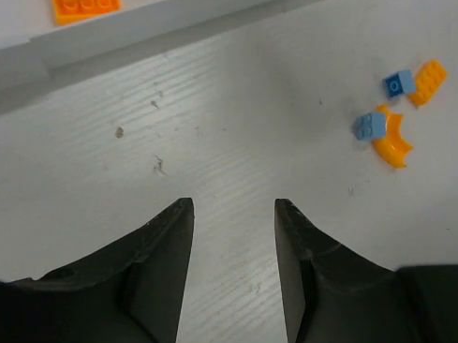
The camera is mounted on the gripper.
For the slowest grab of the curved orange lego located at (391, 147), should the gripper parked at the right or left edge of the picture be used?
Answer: Left.
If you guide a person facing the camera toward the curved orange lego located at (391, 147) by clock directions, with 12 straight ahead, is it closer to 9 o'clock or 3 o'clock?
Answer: 9 o'clock.
